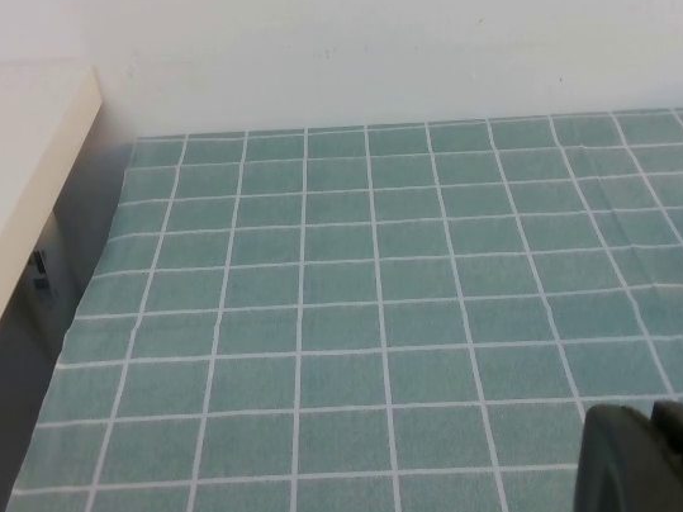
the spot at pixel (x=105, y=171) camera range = 63.6 centimetres
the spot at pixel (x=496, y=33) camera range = 57.5 centimetres
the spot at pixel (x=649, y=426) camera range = 10.4 centimetres
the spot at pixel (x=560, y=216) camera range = 51.0 centimetres
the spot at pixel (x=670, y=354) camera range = 41.1 centimetres
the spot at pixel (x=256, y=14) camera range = 55.9 centimetres
